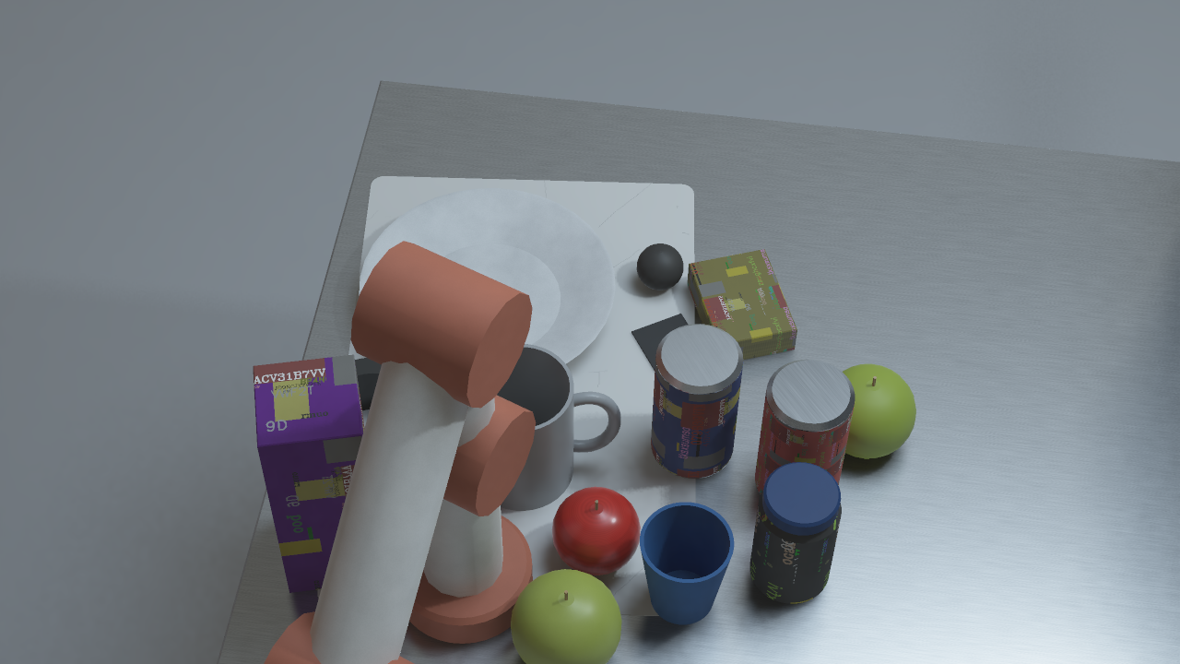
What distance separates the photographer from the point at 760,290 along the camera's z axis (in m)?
1.637

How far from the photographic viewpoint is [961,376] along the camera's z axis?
1620 mm

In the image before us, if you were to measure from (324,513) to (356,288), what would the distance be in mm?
312

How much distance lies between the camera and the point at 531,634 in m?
1.400

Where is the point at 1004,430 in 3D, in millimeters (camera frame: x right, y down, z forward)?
(335, 79, 1587)

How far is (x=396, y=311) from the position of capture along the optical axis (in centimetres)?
120.5

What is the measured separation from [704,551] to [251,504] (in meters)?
0.963

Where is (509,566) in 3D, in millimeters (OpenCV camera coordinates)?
(-60, 175, 1464)

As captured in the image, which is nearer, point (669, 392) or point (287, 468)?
point (287, 468)

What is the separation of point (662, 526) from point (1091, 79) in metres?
1.528

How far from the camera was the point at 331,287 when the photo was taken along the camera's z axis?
5.489 ft

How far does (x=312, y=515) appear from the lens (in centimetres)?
141.0

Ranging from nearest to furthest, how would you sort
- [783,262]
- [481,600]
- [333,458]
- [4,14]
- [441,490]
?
[441,490]
[333,458]
[481,600]
[783,262]
[4,14]

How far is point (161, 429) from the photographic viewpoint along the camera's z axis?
2.371m

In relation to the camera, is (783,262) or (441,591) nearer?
(441,591)

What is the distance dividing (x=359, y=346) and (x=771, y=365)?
19.41 inches

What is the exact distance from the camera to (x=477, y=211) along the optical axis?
67.10 inches
